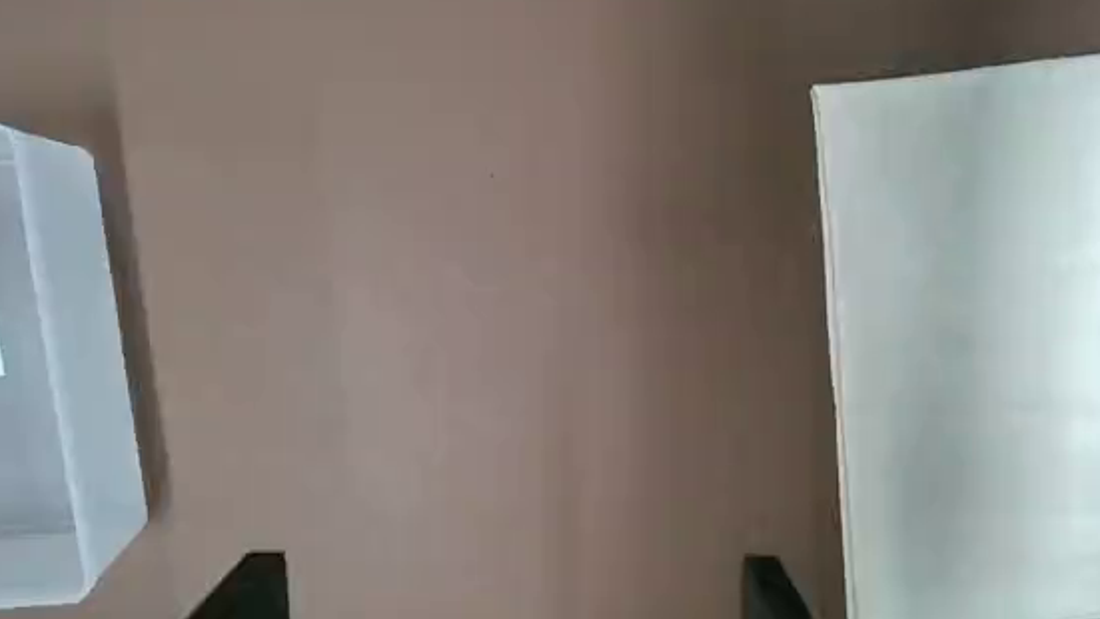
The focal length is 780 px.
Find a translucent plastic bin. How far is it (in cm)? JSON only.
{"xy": [30, 490], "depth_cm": 61.3}
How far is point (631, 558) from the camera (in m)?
0.640
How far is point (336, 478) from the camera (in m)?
0.623
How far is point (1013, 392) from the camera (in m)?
0.610
